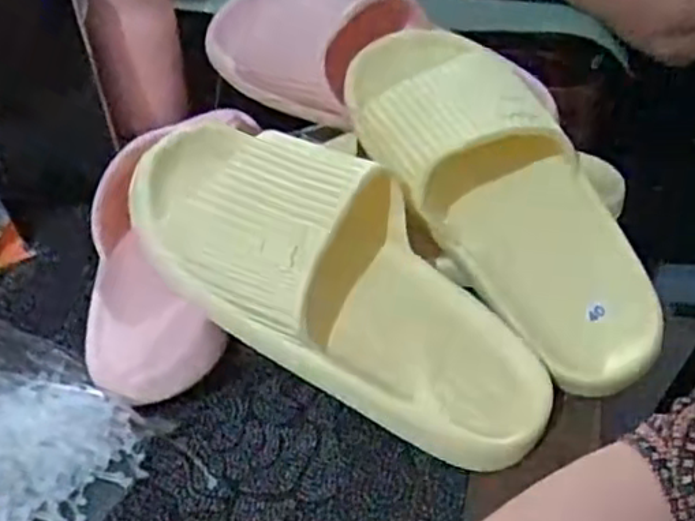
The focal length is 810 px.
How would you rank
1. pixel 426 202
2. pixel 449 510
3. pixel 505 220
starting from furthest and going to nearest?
pixel 505 220, pixel 426 202, pixel 449 510

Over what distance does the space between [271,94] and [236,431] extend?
10.00 inches

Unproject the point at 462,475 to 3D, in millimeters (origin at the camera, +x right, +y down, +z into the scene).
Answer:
(59, 111, 412)

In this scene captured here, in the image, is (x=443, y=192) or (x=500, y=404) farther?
(x=443, y=192)

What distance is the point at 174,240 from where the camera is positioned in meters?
0.439

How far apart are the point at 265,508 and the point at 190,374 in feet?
0.283

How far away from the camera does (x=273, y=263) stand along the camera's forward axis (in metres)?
0.421

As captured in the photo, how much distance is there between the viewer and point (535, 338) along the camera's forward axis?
1.484 feet

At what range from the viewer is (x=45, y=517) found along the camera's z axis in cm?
40.8

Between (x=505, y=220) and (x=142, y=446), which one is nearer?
(x=142, y=446)

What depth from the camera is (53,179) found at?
59.8cm

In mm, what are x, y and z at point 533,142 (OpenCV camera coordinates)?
(110, -70, 468)

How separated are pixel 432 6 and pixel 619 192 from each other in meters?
0.193

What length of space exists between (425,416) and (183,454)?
128mm

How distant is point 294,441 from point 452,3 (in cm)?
35.3

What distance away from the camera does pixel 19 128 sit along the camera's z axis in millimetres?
584

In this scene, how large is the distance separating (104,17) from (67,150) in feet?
0.324

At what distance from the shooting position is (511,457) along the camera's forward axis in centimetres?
41.0

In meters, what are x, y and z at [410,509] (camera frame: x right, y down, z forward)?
(0.032, 0.125, 0.403)

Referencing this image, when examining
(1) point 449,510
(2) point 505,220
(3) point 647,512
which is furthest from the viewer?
(2) point 505,220

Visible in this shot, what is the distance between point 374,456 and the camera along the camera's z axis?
427 mm

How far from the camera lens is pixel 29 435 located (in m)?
0.420

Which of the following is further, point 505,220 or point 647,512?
point 505,220
